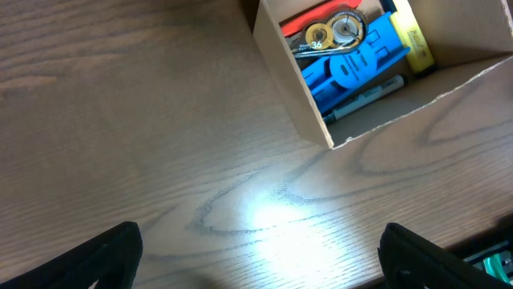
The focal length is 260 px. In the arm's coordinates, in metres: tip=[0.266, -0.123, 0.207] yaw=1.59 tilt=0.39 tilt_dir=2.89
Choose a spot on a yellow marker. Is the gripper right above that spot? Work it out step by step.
Yellow marker: at (419, 56)
Going straight down, the gripper lands at: (237, 157)
Offset right in the image ≈ 0.208 m
Offset up in the image ≈ 0.121 m
Image right, in the arm's axes = (cos(yaw), sin(yaw)) = (cos(1.59), sin(1.59)) = (-0.019, 1.000)
Image up, in the arm's axes = (-sin(yaw), cos(yaw)) = (-1.000, -0.019)
Move = offset right × image right + offset up × image up = 0.208 × (-0.019, 1.000) + 0.121 × (-1.000, -0.019) = (-0.125, 0.206) m
Target = tip + move = (0.266, -0.123) + (-0.125, 0.206) = (0.141, 0.083) m
Length of the move = √((-0.125)² + 0.206²) = 0.241 m
Lined up (within 0.02 m)? 0.241 ≥ 0.02, so no
